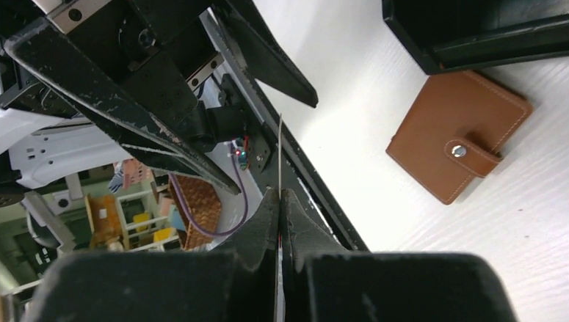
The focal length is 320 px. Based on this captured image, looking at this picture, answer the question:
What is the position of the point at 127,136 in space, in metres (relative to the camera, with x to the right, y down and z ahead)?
(-0.092, -0.014, 0.185)

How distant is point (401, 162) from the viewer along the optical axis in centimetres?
30.5

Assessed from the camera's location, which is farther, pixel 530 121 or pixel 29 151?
pixel 29 151

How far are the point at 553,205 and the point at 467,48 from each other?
0.418ft

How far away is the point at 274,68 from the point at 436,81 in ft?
0.476

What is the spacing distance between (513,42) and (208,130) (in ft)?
1.324

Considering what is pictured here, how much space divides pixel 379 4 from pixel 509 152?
17.7cm

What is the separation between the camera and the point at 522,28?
0.181 m

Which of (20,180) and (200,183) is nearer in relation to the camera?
(20,180)

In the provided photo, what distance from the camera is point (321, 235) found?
0.089 meters

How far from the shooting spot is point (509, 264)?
0.837 feet

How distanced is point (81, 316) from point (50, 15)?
0.167 m

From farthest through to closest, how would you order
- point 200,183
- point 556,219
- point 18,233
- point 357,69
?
point 18,233 > point 200,183 > point 357,69 > point 556,219

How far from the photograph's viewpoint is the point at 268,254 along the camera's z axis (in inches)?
2.92

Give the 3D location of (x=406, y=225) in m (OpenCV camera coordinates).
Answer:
(0.127, 0.068, 0.332)

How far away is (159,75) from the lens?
0.609 feet

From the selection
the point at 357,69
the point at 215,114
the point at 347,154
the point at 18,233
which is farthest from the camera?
the point at 18,233

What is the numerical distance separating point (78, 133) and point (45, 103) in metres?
0.180

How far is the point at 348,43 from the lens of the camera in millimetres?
345

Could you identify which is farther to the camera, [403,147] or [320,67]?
[320,67]

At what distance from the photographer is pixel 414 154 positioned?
29.2 centimetres

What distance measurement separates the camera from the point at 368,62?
328 millimetres

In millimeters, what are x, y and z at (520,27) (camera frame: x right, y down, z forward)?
(137, -77, 182)
